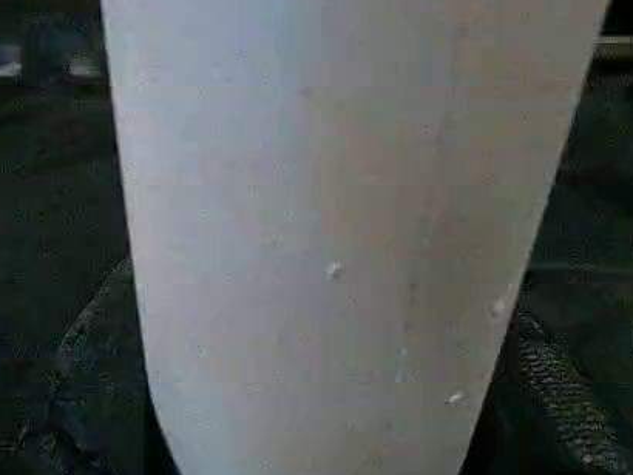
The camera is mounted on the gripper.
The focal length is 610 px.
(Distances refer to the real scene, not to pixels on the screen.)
As the crow flies, the point at column 317, row 386 to the point at column 108, row 364 is 2.7 centimeters.
Measured point to point, the point at column 192, row 344 and the point at column 300, row 454 are 1.6 centimeters apart.
The depth at the point at column 317, row 386 is 5.9 centimeters.
Seen from the camera, the point at column 300, row 454 lies at a depth of 6.3 centimeters.
The depth of the point at column 454, row 387 is 6.5 centimeters.
